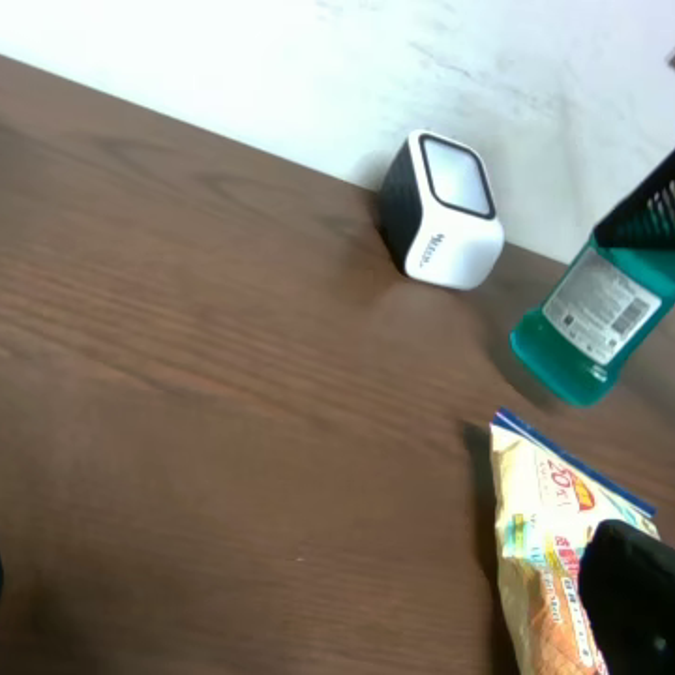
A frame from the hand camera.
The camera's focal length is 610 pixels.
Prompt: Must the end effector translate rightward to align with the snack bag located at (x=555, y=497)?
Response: yep

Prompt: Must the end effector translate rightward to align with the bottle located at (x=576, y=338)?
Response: yep

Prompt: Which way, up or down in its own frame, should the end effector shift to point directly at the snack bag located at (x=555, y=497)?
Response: down

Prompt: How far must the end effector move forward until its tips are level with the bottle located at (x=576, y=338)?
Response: about 29.4 cm

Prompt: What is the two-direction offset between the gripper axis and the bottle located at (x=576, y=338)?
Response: 19.4 cm right / 10.5 cm down

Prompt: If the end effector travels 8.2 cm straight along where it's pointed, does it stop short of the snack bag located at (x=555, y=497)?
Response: yep

